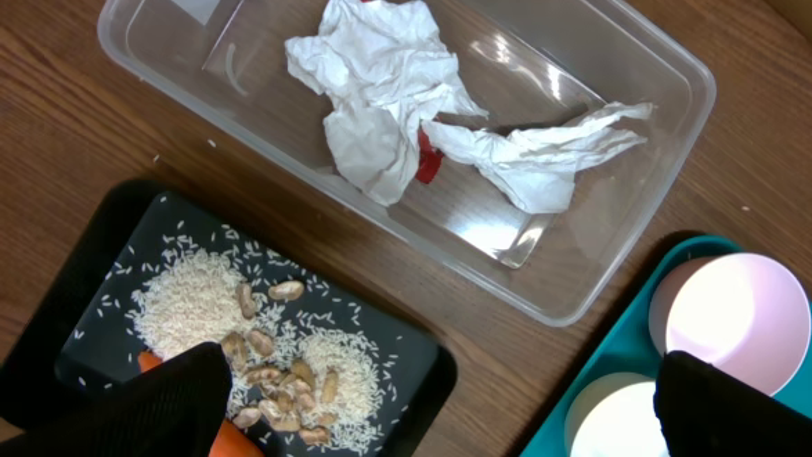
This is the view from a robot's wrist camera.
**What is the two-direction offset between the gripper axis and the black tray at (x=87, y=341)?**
Shift 265 mm left and 161 mm down.

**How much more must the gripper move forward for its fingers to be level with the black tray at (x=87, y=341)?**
Around 182 mm forward.

